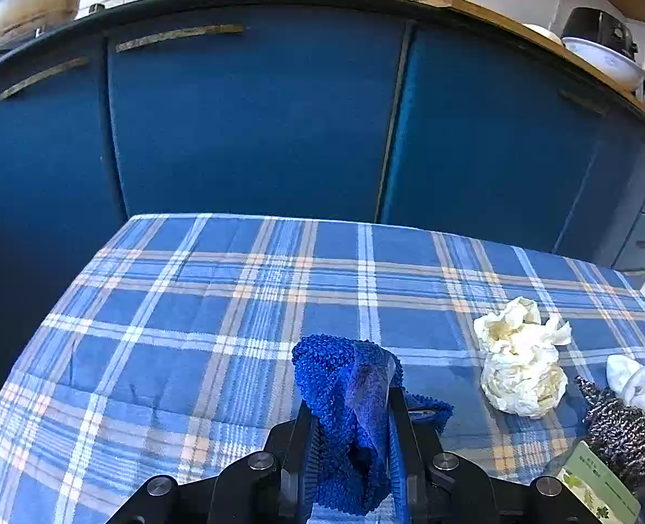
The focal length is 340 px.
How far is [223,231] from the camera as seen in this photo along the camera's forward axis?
292 mm

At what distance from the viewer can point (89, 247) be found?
42.1 cm

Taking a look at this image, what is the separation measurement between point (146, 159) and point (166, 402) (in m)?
0.350

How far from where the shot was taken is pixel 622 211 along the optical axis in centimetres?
64.3

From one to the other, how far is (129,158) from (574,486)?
521 millimetres

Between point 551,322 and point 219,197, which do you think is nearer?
point 551,322

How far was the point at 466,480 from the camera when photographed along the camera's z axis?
0.061 metres

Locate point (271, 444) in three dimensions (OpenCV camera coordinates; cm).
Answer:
(-1.6, 5.1, 8.4)

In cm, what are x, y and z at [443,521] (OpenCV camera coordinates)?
(2.6, 5.8, 5.6)

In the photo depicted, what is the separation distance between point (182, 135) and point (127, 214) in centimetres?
13.7

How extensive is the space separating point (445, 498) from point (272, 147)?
0.430 m

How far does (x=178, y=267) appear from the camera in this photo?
0.249m

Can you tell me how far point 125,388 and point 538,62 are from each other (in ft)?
2.106

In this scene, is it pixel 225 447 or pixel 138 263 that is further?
pixel 138 263

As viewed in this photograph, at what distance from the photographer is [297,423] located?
0.300ft

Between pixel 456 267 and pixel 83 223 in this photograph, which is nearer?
pixel 456 267

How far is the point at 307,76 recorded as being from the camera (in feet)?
1.243

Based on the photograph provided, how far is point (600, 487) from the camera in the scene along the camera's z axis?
8.4cm

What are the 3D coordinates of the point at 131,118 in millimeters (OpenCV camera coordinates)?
(-243, -189, 351)

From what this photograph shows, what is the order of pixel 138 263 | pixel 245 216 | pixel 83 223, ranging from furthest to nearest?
pixel 83 223
pixel 245 216
pixel 138 263

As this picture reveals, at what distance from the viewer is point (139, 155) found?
0.383m

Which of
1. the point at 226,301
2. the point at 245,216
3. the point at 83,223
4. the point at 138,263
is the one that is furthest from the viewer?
the point at 83,223

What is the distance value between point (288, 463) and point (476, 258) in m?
0.253
